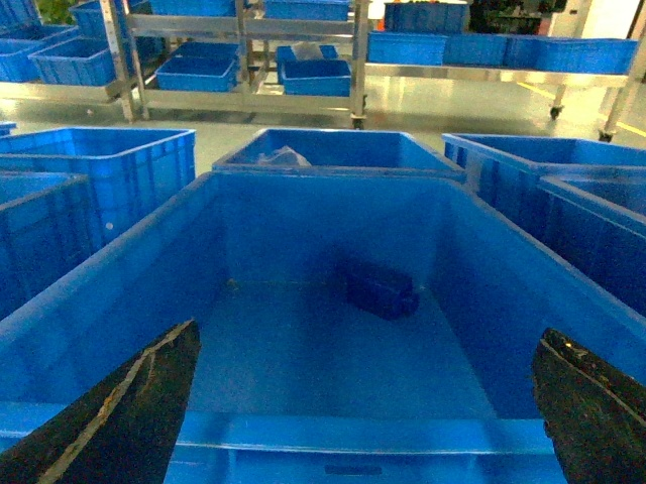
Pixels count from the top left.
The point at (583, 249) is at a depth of forty-five centimetres.
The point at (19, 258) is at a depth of thirty-nine centimetres.
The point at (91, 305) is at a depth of twenty-four centimetres.
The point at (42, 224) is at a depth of forty-two centimetres.
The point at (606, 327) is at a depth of twenty-three centimetres.
